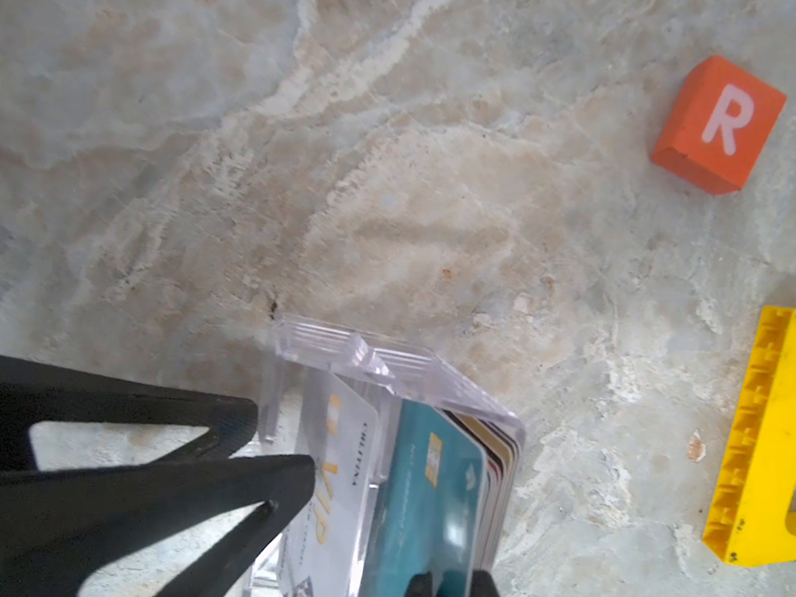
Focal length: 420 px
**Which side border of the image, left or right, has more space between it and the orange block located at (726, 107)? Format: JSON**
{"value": "left"}

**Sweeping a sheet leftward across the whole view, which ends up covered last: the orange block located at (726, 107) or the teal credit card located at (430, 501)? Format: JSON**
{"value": "the teal credit card"}

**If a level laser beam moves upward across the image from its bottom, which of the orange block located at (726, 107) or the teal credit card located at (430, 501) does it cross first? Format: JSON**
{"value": "the teal credit card"}

